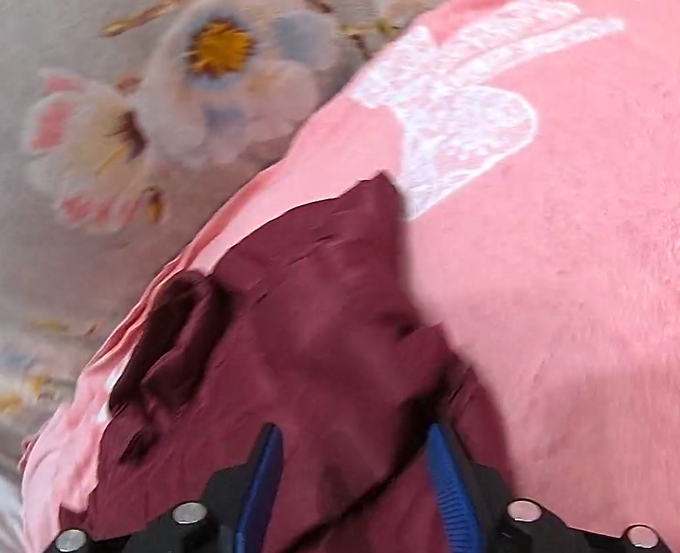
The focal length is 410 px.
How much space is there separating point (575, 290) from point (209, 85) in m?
0.369

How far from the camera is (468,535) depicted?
0.221 feet

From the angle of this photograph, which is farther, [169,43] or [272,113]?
[272,113]

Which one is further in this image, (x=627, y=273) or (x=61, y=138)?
(x=61, y=138)

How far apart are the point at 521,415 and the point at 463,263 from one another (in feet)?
0.254

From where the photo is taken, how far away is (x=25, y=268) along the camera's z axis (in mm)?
428

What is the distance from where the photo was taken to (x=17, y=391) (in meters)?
0.583

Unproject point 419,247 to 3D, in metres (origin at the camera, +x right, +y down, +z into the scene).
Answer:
(0.041, -0.015, 0.211)

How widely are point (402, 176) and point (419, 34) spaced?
17.9cm

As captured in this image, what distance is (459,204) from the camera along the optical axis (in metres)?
0.203

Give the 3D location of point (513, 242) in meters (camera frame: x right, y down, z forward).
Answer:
(0.073, -0.016, 0.165)

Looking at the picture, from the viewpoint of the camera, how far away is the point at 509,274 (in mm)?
158

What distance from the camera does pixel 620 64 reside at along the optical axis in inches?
6.23

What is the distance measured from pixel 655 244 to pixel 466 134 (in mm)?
138

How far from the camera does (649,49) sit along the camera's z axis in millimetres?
147

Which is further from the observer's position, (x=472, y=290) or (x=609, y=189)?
(x=472, y=290)

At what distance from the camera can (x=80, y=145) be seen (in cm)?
34.6
